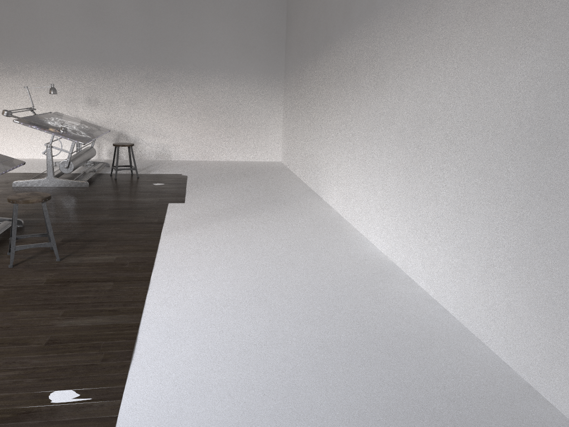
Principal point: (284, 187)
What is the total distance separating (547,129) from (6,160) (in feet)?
15.1

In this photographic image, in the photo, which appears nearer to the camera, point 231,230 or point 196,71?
point 231,230

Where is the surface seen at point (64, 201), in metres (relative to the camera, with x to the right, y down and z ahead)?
(-2.66, 0.17, 5.95)

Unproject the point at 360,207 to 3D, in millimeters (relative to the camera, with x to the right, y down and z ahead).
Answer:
(795, 201, 5119)

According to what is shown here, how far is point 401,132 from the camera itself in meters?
4.11

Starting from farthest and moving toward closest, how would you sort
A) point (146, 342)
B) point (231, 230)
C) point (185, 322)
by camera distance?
point (231, 230) > point (185, 322) > point (146, 342)

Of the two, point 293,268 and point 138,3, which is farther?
point 138,3

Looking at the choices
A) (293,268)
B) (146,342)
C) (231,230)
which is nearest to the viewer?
(146,342)

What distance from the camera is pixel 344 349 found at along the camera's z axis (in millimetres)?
2796

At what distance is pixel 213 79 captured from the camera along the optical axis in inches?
370

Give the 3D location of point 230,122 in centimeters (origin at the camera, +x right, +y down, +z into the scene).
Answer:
(-105, -128, 961)

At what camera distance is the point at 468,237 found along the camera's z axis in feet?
10.2

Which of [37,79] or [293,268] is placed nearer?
[293,268]

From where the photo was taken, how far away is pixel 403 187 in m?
4.07

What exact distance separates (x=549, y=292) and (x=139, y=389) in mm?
2031

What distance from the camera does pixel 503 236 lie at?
9.00ft

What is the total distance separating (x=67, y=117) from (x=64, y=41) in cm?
159

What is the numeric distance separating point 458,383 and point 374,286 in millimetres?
1258

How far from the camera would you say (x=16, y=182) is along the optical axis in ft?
21.8

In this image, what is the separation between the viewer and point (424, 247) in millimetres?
3686

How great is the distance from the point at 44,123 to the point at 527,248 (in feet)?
21.2

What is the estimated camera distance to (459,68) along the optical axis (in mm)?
3204

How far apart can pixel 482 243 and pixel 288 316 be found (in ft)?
4.20
